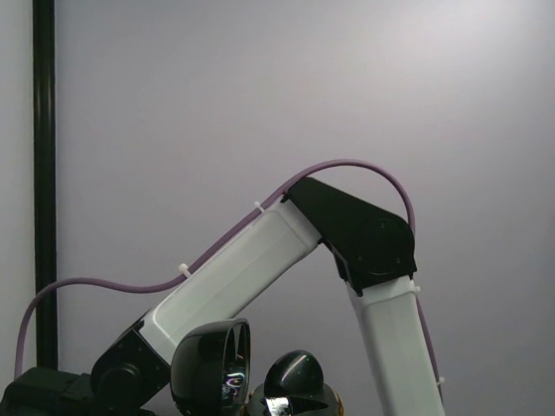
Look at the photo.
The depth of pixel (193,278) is 38.8 cm.
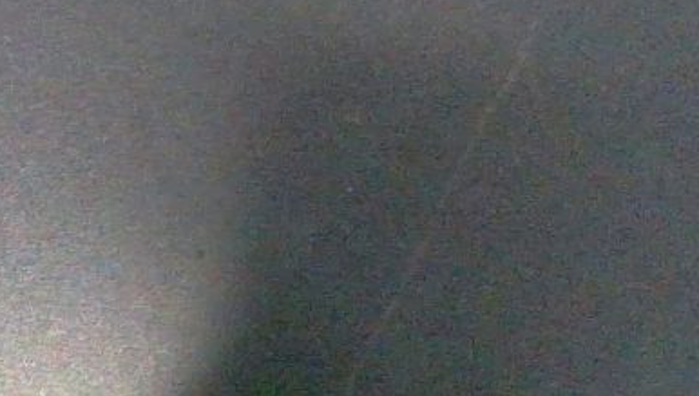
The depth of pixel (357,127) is 11.4 cm.
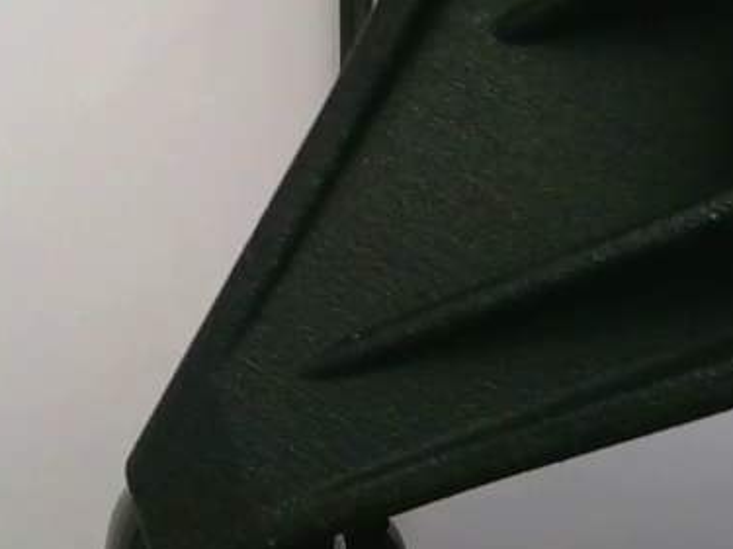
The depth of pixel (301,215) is 7.8 cm.
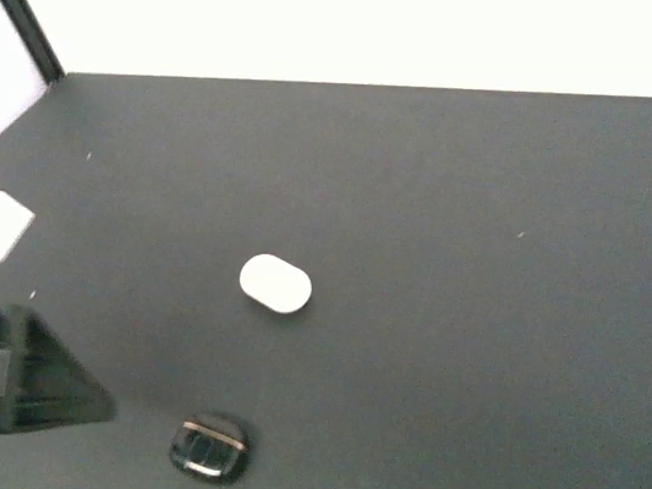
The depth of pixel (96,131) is 69.2 cm.
